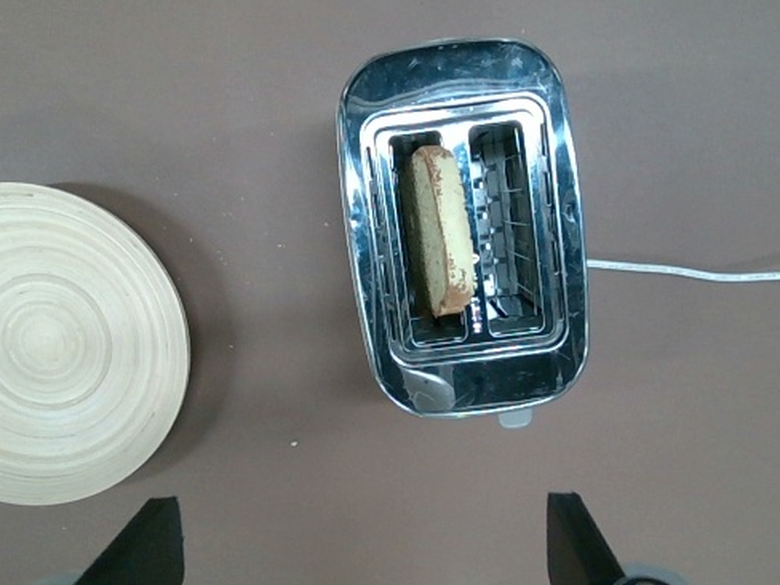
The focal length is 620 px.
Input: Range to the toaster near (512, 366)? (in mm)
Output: 421 mm
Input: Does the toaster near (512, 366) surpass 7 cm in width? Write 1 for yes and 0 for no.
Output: 1
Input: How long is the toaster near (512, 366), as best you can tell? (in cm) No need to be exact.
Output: 25 cm
